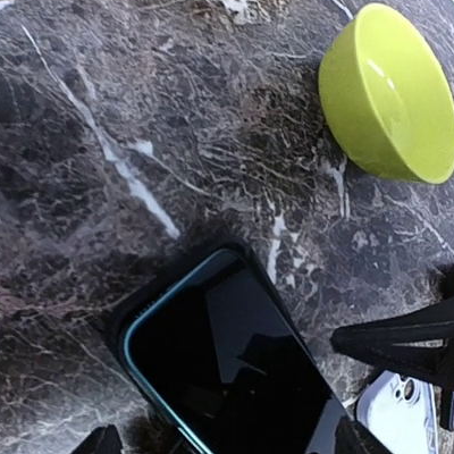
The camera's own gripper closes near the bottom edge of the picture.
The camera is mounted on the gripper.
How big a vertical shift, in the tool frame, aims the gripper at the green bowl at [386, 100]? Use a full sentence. In end-effector coordinates, the vertical delta from the gripper's pointing axis to the green bowl at [386, 100] is 7.6 cm up.
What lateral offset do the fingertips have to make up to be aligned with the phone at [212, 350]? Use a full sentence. Measured sideways from the fingers, the position of the phone at [212, 350] is 0.6 cm to the left.
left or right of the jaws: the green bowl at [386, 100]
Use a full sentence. Horizontally, the green bowl at [386, 100] is offset from the gripper to the right.
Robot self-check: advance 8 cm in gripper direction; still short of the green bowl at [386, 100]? yes
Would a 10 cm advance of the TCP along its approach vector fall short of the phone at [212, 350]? no
